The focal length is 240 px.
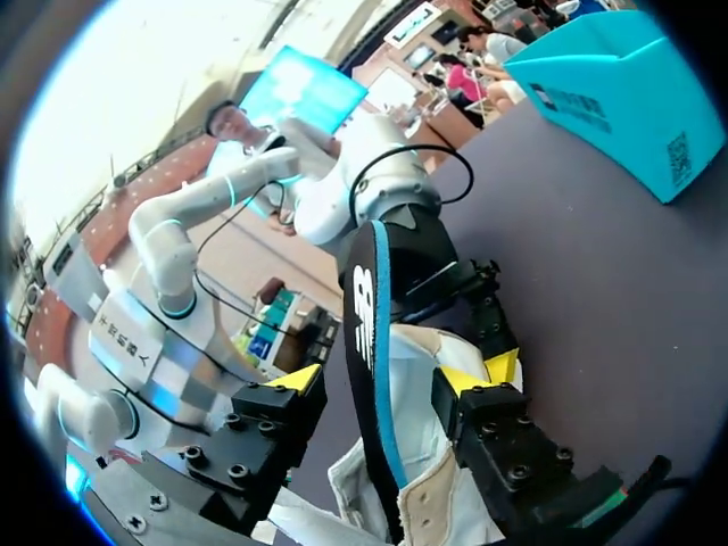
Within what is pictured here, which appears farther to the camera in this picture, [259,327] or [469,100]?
[469,100]

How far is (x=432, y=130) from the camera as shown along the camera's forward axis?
2.43 m

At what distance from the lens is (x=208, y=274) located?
2252 mm

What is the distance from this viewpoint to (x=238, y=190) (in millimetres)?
474

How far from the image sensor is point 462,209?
0.42 metres

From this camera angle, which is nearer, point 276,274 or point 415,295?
point 415,295

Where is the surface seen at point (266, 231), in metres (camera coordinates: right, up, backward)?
(-1.516, 0.651, -2.922)

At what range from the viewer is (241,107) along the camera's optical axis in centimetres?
100.1

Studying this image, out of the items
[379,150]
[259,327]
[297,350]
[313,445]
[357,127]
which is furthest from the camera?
[297,350]

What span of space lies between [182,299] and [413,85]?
244.73 inches

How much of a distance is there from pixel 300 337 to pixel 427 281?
2139 millimetres

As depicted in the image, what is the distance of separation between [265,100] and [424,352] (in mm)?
1568

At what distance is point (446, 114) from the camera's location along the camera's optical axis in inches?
88.30

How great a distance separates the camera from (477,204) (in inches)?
15.08

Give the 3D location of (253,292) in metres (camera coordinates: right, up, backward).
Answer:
(-1.484, -0.152, -2.531)

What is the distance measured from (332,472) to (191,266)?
1.521 feet

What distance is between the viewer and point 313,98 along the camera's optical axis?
40.86 inches

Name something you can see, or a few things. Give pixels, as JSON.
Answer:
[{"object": "insole", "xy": [367, 381]}]
